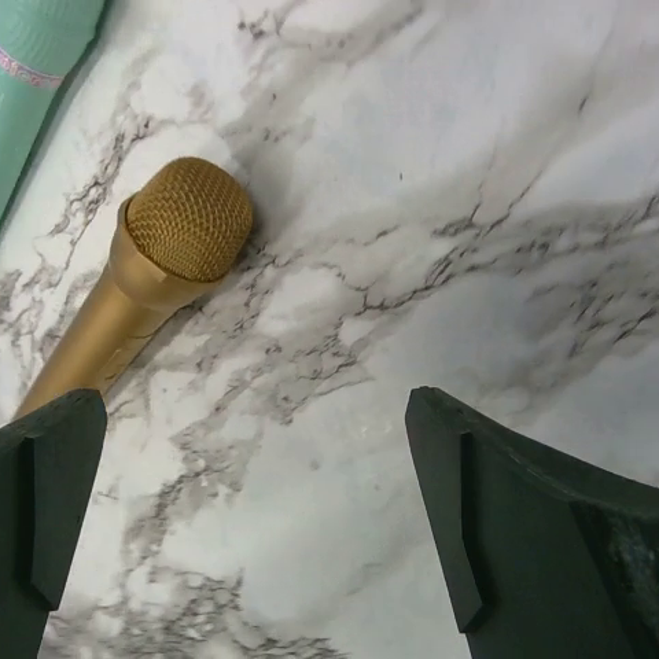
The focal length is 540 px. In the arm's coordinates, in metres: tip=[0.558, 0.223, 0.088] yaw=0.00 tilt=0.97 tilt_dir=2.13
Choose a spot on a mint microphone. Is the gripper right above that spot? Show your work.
Mint microphone: pixel (40, 37)
Going straight down, the gripper lands at: (372, 370)
Error right in the picture ≈ -0.148 m
Error up in the picture ≈ 0.147 m
Picture right, in the arm's axes = (cos(yaw), sin(yaw)) = (cos(0.00), sin(0.00)) = (1.000, 0.000)
Picture up, in the arm's axes = (-sin(yaw), cos(yaw)) = (0.000, 1.000)
Move = error right * picture right + error up * picture up = -0.148 * (1.000, 0.000) + 0.147 * (0.000, 1.000) = (-0.148, 0.147) m
Goal = tip + move = (0.558, 0.223) + (-0.148, 0.147) = (0.410, 0.370) m
Distance to move = sqrt((-0.148)^2 + 0.147^2) = 0.209 m
Lined up (within 0.02 m)? 0.209 >= 0.02, so no
